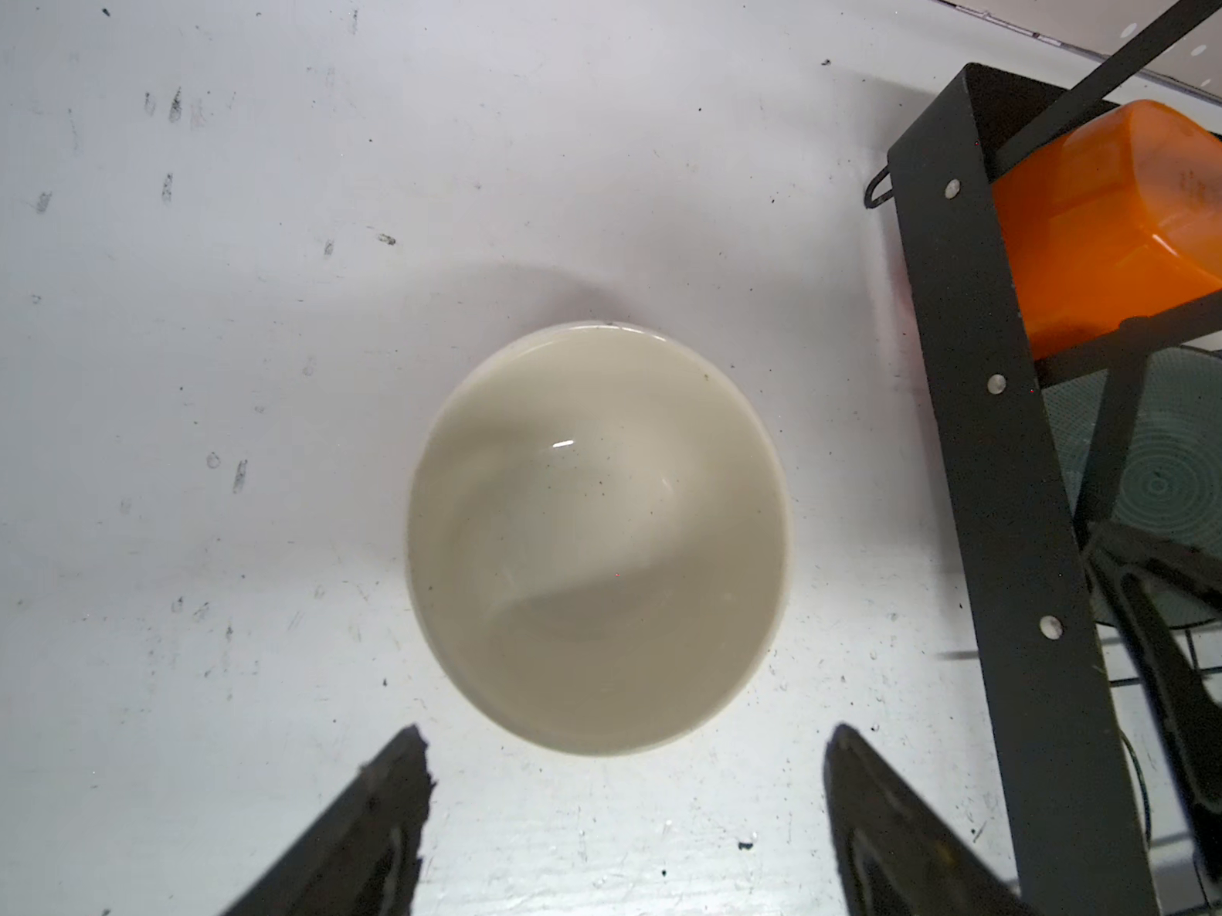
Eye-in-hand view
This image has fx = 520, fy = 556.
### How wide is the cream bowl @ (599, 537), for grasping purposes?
approx. 11.0 cm

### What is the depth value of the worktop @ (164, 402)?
approx. 19.4 cm

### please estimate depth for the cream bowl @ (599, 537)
approx. 21.3 cm

